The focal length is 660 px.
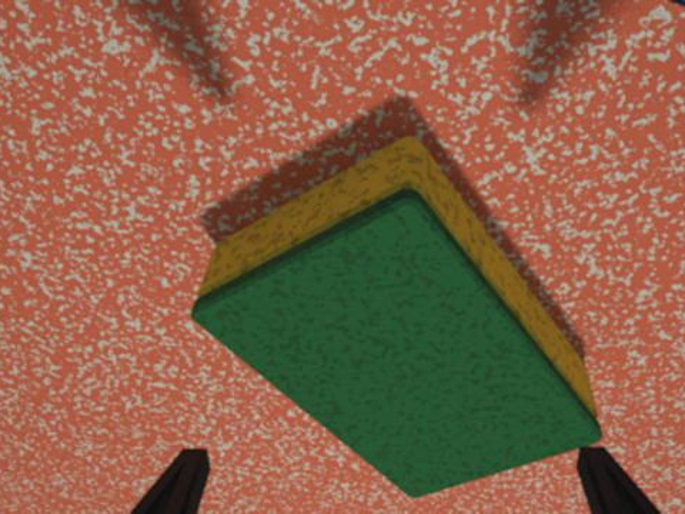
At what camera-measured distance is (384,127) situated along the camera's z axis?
163 millimetres

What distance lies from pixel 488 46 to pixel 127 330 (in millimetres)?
146

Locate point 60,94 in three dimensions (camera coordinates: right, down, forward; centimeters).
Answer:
(-6.9, -4.0, 16.5)

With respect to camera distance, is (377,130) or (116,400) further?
(116,400)

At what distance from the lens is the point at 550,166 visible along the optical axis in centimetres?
16.5

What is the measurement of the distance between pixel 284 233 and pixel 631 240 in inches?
3.74

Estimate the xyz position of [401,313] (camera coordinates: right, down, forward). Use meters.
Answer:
(0.015, 0.014, 0.163)

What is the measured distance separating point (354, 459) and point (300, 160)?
139 millimetres

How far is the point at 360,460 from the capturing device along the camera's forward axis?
10.30 inches

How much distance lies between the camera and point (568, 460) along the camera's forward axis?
0.821 feet

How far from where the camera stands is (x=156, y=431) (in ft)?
0.852

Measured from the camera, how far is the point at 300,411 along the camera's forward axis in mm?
244

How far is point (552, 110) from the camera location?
15.5 cm

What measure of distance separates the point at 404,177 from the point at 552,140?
4.1cm

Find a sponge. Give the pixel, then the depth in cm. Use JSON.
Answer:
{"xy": [400, 327], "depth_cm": 16.7}

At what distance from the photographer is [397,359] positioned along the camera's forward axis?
0.175 metres
